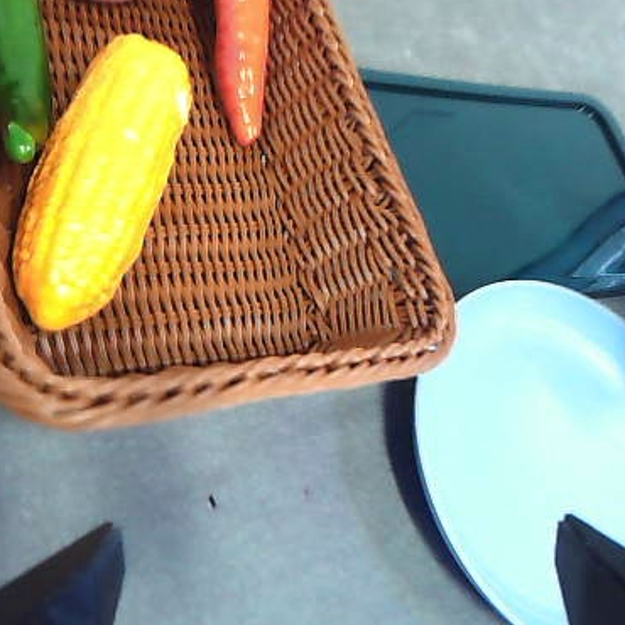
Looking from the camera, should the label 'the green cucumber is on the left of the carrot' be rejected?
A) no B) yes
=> A
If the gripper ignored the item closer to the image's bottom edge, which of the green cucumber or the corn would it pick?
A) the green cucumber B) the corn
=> A
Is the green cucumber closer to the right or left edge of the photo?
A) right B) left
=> B
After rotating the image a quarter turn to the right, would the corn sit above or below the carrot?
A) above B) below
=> A
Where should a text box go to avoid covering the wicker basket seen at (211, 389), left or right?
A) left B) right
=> B
